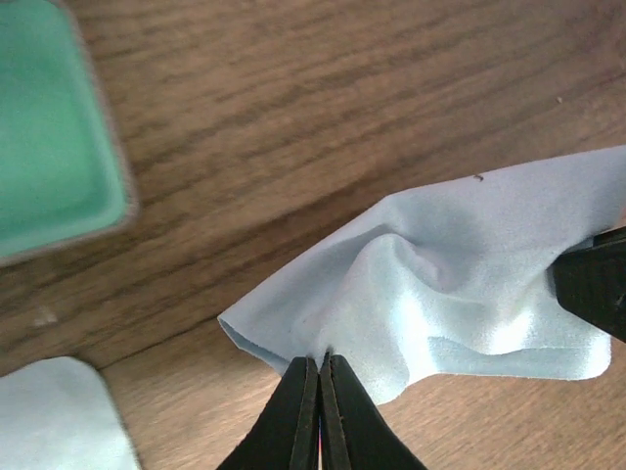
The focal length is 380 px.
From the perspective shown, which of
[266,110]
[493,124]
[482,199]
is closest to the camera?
[482,199]

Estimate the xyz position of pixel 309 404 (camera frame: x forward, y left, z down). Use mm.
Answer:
(69, 1, 30)

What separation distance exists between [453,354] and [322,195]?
0.071 metres

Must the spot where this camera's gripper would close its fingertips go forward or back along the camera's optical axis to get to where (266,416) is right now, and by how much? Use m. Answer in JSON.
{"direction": "back", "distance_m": 0.032}

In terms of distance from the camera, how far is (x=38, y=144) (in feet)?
0.370

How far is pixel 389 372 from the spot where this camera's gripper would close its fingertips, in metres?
0.026

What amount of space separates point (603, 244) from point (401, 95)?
0.086 meters

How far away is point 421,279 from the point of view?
4.50 inches

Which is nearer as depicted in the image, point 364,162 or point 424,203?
point 424,203

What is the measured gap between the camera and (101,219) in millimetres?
105

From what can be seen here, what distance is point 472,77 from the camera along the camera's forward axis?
0.155 meters

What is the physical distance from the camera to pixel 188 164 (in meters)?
0.127

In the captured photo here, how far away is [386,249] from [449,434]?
0.311 feet

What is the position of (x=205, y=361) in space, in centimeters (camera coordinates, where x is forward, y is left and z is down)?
(13.0, 3.8, 4.2)

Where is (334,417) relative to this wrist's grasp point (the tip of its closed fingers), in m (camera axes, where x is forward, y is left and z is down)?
(-0.030, -0.002, -0.004)

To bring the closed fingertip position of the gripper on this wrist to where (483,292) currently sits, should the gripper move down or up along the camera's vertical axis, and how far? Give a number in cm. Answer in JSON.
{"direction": "up", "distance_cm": 1.9}

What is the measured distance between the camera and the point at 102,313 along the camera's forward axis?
0.121 meters

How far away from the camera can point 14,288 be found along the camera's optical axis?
0.376 feet

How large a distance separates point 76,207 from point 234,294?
0.181 feet

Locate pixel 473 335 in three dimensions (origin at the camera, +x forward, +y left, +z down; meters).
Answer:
(0.117, -0.048, 0.030)

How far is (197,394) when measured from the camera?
129 mm

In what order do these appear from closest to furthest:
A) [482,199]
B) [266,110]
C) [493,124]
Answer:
[482,199], [266,110], [493,124]

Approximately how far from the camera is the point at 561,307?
0.108m

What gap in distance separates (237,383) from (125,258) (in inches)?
2.22

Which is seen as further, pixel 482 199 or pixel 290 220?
pixel 290 220

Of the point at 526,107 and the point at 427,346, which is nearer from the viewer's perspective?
the point at 427,346

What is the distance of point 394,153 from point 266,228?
0.187 feet
